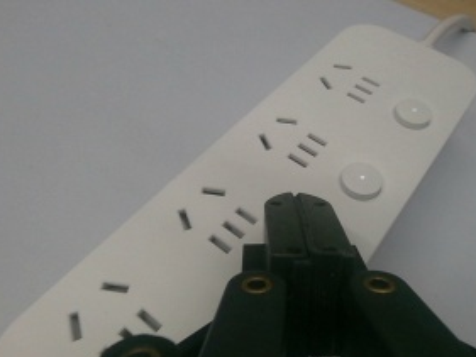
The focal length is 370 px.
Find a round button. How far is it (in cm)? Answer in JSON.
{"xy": [359, 178], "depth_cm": 12.6}
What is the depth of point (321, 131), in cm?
14.0
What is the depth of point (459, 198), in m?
0.164
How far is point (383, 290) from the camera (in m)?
0.069
